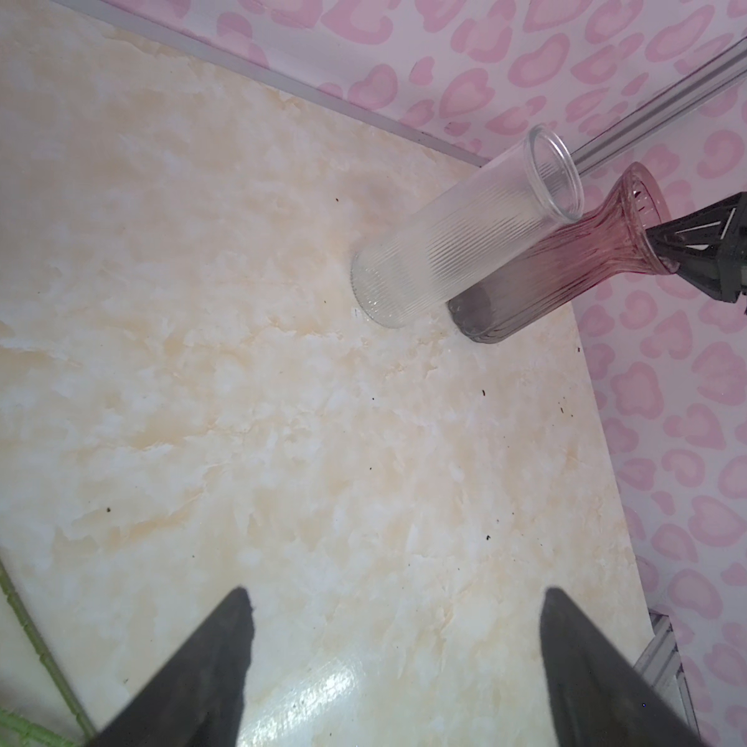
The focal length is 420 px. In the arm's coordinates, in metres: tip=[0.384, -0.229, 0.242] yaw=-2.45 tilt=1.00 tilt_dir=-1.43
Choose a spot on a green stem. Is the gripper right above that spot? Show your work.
Green stem: at (17, 602)
Going straight down, the gripper lands at: (155, 560)
Gap right in the picture ≈ -0.062 m
Gap up in the picture ≈ -0.016 m
Picture right, in the arm's axes = (cos(yaw), sin(yaw)) = (cos(-2.45), sin(-2.45)) = (-0.770, -0.638)
Picture up, in the arm's axes = (-sin(yaw), cos(yaw)) = (0.638, -0.770)
Move = gap right × picture right + gap up × picture up = -0.062 × (-0.770, -0.638) + (-0.016) × (0.638, -0.770) = (0.038, 0.052) m
New position = tip + move = (0.384, -0.229) + (0.038, 0.052) = (0.422, -0.177) m
Length of the move = √(0.038² + 0.052²) = 0.064 m
Lined up (within 0.02 m)? 0.064 ≥ 0.02, so no
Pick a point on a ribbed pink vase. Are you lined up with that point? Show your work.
Ribbed pink vase: at (597, 247)
Going straight down, the gripper lands at: (155, 560)
Gap right in the picture ≈ 0.306 m
Gap up in the picture ≈ 0.255 m
Picture right, in the arm's axes = (cos(yaw), sin(yaw)) = (cos(-2.45), sin(-2.45)) = (-0.770, -0.638)
Picture up, in the arm's axes = (-sin(yaw), cos(yaw)) = (0.638, -0.770)
Move = gap right × picture right + gap up × picture up = 0.306 × (-0.770, -0.638) + 0.255 × (0.638, -0.770) = (-0.073, -0.392) m
New position = tip + move = (0.384, -0.229) + (-0.073, -0.392) = (0.311, -0.621) m
Length of the move = √((-0.073)² + (-0.392)²) = 0.399 m
Lined up (within 0.02 m)? 0.399 ≥ 0.02, so no
